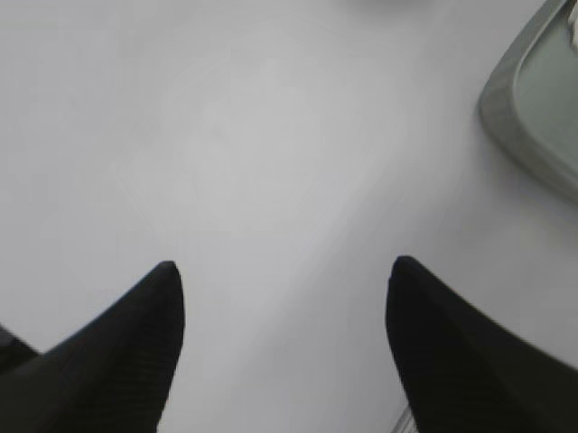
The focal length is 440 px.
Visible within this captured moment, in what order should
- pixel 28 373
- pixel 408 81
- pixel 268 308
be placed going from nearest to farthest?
pixel 28 373 < pixel 408 81 < pixel 268 308

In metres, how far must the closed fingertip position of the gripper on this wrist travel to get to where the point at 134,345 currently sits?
0.04

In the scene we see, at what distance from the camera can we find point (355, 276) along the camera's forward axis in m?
0.32

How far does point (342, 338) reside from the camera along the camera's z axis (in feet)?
1.08

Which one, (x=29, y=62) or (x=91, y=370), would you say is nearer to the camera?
(x=91, y=370)

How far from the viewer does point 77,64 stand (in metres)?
0.32

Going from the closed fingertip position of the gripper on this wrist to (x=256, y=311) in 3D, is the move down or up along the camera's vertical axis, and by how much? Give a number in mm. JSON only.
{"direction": "down", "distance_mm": 58}

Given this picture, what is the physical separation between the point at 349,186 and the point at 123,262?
17.9 centimetres

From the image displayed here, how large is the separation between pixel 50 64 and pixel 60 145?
58 millimetres

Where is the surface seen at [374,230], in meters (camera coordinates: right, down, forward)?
(0.060, 0.022, 0.318)

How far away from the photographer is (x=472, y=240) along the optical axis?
0.31 meters

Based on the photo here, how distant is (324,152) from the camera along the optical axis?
315 millimetres

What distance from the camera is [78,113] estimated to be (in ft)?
1.07

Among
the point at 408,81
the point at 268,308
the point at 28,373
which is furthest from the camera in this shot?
the point at 268,308

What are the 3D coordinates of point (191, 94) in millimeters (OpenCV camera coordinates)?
(-71, -76, 318)

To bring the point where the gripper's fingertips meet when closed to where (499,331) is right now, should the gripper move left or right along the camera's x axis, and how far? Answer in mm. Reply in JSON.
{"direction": "right", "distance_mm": 41}

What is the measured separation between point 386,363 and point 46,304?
26.4 cm

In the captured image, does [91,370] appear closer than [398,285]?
Yes

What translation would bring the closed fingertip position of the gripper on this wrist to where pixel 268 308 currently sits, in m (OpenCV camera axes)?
(-0.015, 0.056, 0.210)

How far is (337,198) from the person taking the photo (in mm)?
318

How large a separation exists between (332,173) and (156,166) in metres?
0.13

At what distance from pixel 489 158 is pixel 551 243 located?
2.87 inches

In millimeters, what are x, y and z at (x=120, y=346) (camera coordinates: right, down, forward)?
(-30, 26, 80)

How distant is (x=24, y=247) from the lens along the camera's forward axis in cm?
34.2

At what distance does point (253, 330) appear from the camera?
0.33 m

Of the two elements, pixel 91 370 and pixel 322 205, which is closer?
pixel 91 370

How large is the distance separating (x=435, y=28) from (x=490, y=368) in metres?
0.28
